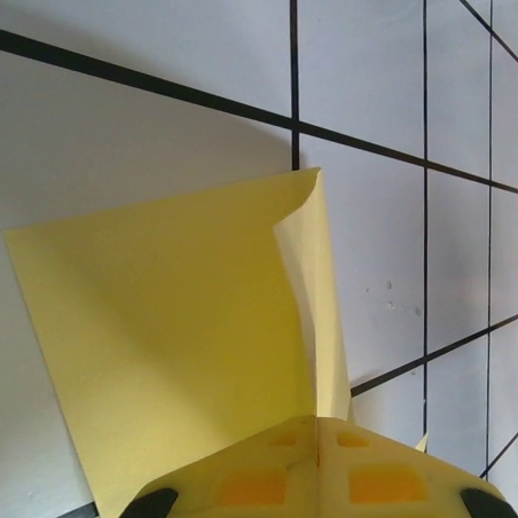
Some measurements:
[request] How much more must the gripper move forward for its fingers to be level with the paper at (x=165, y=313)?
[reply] 0.030 m.
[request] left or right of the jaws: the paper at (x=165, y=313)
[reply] Left.
